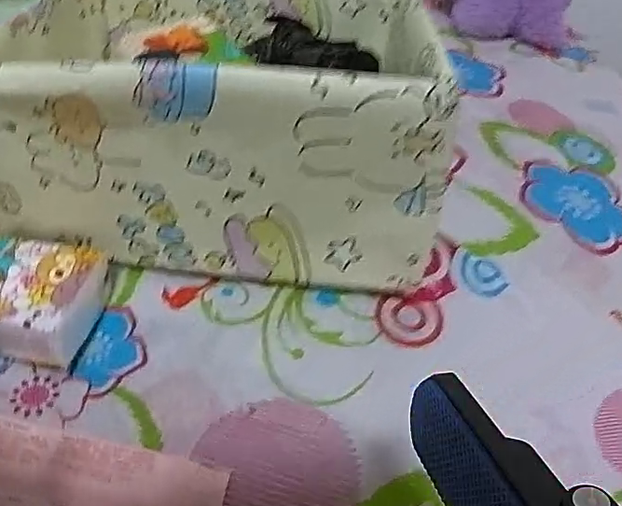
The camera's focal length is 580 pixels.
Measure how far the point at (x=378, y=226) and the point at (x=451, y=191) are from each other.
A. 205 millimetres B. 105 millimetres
B
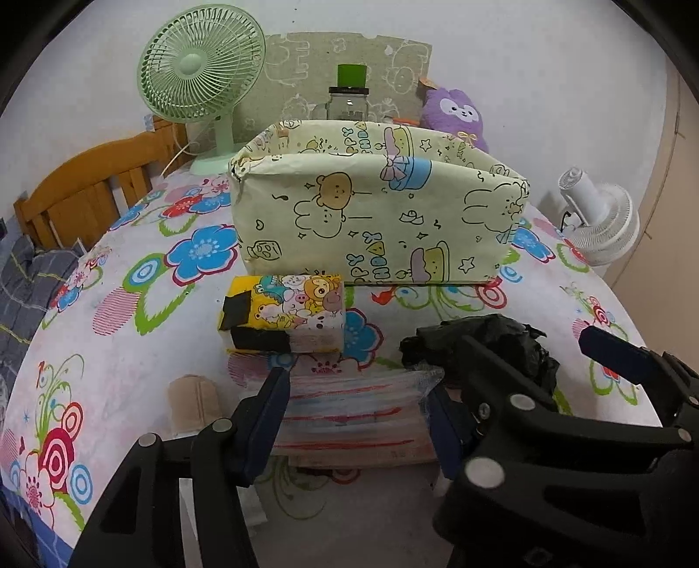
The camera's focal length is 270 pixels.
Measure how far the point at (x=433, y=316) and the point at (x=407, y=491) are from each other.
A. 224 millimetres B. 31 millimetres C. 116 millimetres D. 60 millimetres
C
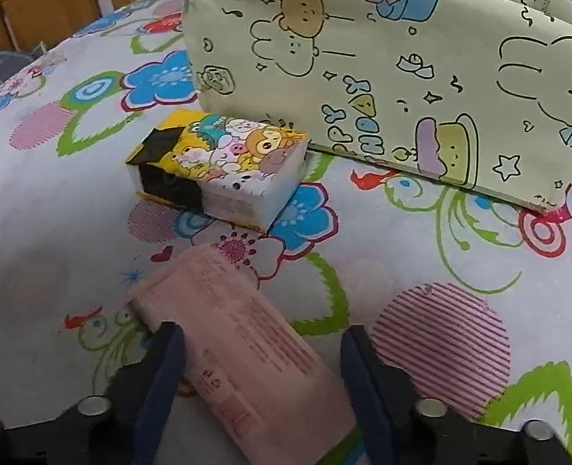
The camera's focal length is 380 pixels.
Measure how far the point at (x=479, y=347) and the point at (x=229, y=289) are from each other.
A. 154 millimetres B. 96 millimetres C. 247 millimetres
B
